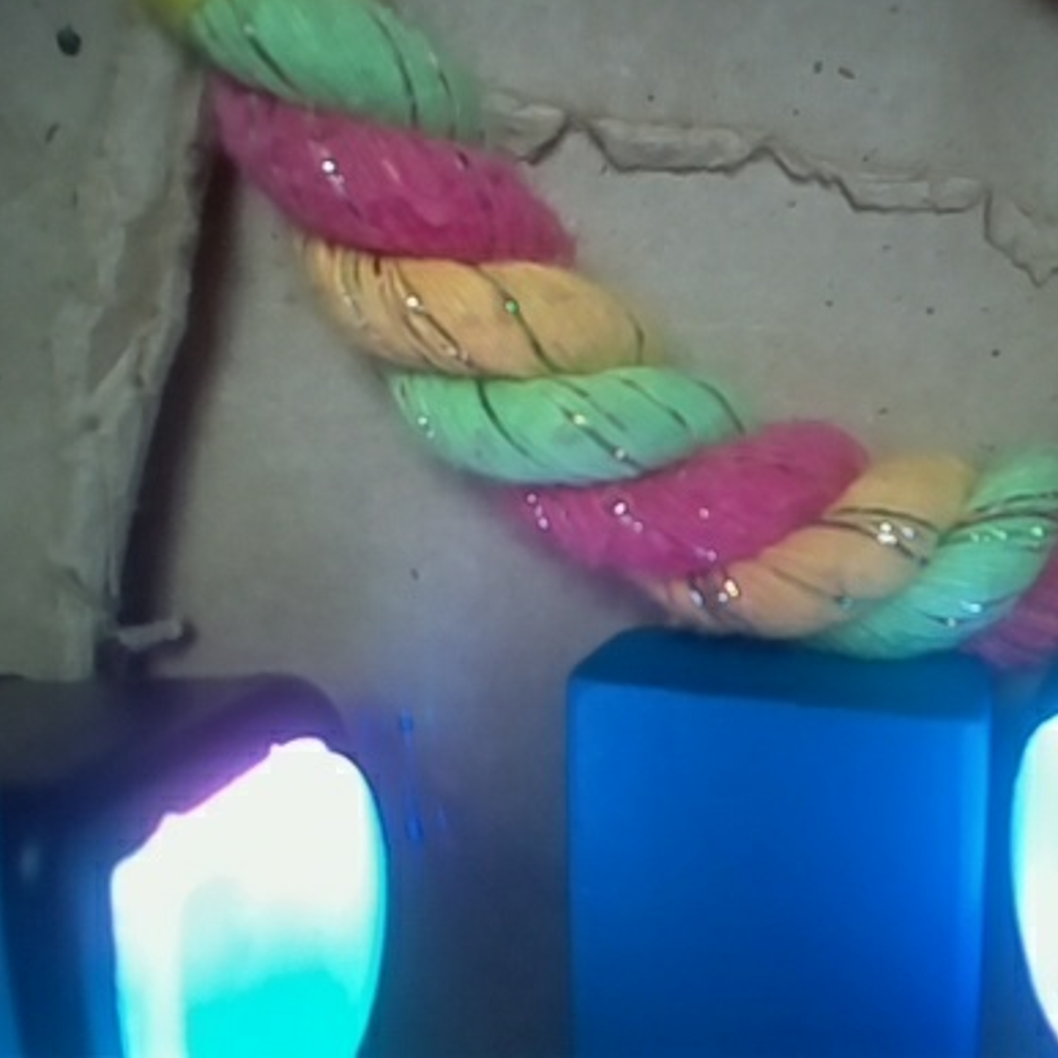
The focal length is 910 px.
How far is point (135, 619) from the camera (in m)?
0.071
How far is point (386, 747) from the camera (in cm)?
7.4
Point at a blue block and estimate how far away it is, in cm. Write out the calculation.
Position in the image: (777, 805)
Edge pixels: (572, 844), (985, 844)
Span in the image = 985 − 572 = 413 px
Real span ≈ 2.8 cm
Distance = focal length × real span ÷ span in the image = 910 × 2.8 ÷ 413 = 6.2 cm
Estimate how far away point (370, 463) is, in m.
0.074
